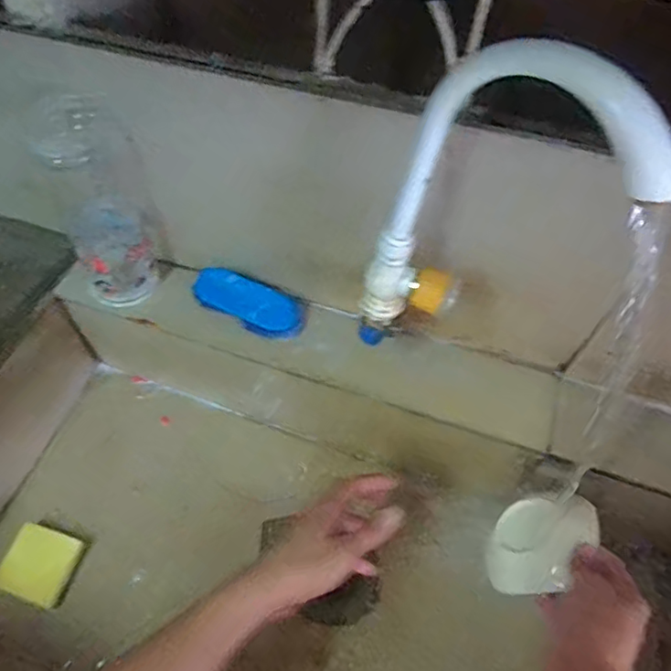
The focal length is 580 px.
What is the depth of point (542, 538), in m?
0.528
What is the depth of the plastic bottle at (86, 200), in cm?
63.6
